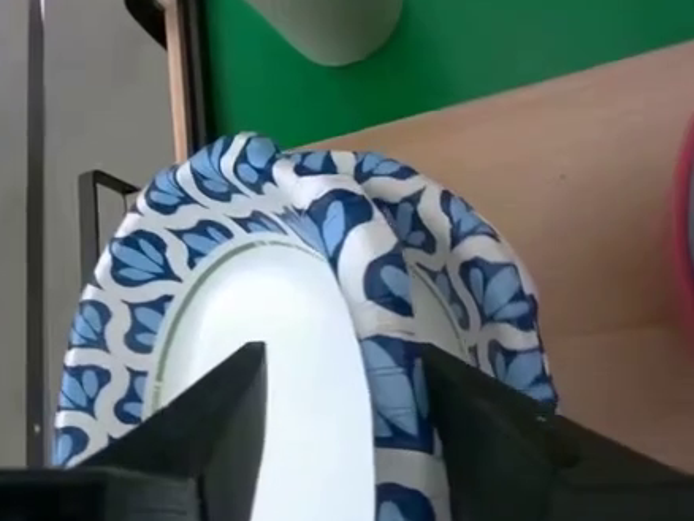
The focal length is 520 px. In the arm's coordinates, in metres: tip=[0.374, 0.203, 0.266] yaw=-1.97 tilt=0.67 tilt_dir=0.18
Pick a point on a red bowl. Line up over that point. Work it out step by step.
Red bowl: at (680, 224)
Where the gripper would land: (430, 370)
Gap right in the image ≈ 0.080 m
Gap up in the image ≈ 0.039 m
Image right, in the arm's axes = (cos(yaw), sin(yaw)) = (cos(-1.97), sin(-1.97)) = (-0.389, -0.921)
Image up, in the arm's axes = (-sin(yaw), cos(yaw)) = (0.921, -0.389)
Move = gap right * image right + gap up * image up = 0.080 * (-0.389, -0.921) + 0.039 * (0.921, -0.389) = (0.005, -0.089) m
Goal = tip + move = (0.374, 0.203) + (0.005, -0.089) = (0.379, 0.114) m
Length of the move = sqrt(0.005^2 + (-0.089)^2) = 0.089 m
Already lined up (within 0.02 m)? 0.089 >= 0.02, so no
